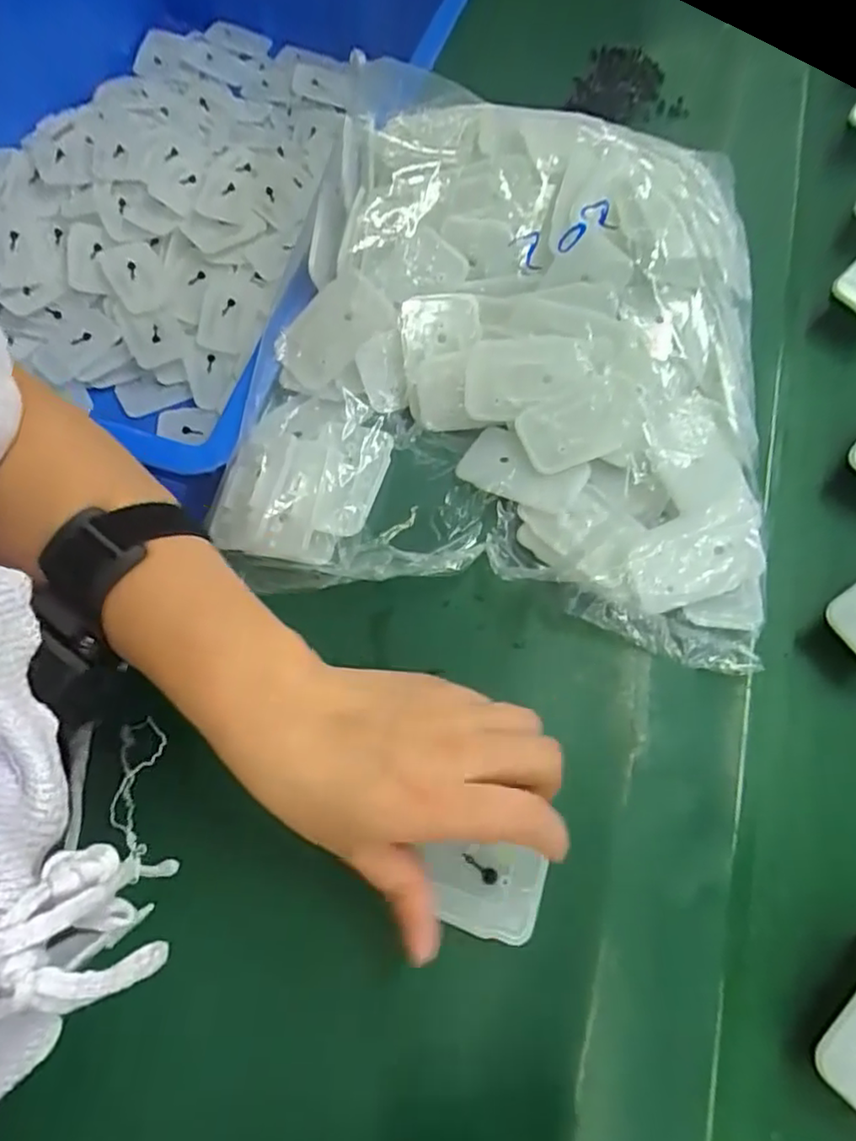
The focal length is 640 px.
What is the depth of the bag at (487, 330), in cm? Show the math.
Edge pixels: (210, 515), (763, 613)
Actual size ≈ 30.0 cm
Size in pixels = √((763 − 210)² + (613 − 515)²) = 562 px
Depth = focal length × actual size / size in pixels = 640 × 30.0 / 562 = 34.2 cm
